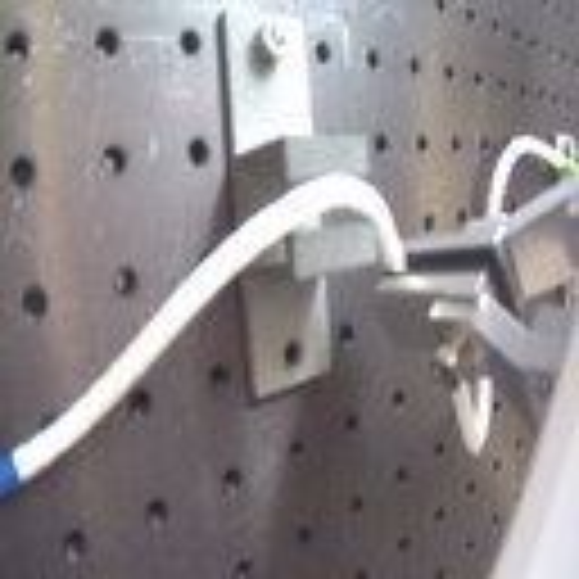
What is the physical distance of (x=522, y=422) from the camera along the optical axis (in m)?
0.250

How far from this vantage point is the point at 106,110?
0.116 m

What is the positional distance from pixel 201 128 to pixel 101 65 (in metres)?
0.032

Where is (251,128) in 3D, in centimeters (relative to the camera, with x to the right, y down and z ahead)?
(-1.3, -3.7, 13.9)

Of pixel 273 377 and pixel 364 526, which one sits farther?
pixel 364 526

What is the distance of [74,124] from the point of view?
0.366ft

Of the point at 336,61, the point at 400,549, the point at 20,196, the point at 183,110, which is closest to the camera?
the point at 20,196

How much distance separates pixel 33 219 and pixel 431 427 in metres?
0.165

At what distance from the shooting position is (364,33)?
170 mm

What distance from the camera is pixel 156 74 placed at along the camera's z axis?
0.407ft

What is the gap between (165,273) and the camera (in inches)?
5.04

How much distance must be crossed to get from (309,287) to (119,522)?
79 mm

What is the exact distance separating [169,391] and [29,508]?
0.152 feet

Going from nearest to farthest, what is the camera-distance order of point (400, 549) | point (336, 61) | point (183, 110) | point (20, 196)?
point (20, 196) < point (183, 110) < point (336, 61) < point (400, 549)

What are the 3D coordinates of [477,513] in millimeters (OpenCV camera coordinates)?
(95, 86, 225)

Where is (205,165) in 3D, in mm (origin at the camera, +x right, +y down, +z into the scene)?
(-25, -28, 135)

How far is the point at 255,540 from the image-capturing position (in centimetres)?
14.7

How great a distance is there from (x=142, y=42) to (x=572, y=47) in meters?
0.319

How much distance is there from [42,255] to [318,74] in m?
0.100

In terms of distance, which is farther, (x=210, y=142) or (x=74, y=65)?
(x=210, y=142)

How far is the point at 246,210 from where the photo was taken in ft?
0.445

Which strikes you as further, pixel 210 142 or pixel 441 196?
pixel 441 196

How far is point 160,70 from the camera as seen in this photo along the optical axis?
0.410ft
